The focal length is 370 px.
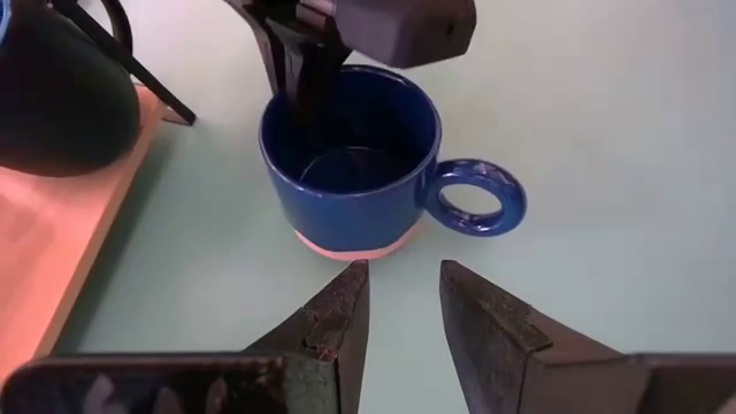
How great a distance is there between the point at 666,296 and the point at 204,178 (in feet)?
1.24

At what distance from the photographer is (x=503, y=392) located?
66 mm

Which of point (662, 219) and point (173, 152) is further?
point (173, 152)

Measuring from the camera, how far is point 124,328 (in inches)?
11.95

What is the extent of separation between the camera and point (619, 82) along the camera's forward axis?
30.9 centimetres

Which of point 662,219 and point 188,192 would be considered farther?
point 188,192

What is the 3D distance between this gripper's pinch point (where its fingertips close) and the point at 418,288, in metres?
0.18

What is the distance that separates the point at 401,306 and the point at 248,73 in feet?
0.85

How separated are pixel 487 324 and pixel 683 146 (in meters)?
0.32

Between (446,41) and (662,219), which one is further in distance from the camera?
(662,219)

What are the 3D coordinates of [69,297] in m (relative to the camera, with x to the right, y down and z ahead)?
(-0.222, 0.064, 0.271)

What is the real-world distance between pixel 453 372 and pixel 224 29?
0.38m

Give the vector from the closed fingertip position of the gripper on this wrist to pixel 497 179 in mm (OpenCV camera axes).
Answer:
(59, -36, 94)

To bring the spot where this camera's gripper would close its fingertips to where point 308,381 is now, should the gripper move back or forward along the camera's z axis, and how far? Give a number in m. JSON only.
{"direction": "back", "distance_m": 0.069}

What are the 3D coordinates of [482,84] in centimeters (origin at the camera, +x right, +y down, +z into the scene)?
(9.7, -11.0, 32.4)

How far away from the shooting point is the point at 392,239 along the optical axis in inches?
9.40

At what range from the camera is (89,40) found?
23.4cm

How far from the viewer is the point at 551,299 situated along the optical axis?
270 millimetres

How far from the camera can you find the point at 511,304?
76mm

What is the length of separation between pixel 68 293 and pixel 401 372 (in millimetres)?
250

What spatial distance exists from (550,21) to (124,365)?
0.40 metres

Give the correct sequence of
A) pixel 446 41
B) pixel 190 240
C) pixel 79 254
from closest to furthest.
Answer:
pixel 446 41, pixel 79 254, pixel 190 240

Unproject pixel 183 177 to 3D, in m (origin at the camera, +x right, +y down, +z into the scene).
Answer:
(-0.170, -0.030, 0.335)

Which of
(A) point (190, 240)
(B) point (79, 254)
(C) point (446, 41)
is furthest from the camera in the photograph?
(A) point (190, 240)

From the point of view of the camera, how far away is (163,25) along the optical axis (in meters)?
0.39

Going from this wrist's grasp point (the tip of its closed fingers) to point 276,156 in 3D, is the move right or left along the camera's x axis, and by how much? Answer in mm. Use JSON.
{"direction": "left", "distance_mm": 70}

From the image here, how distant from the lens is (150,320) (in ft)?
0.99
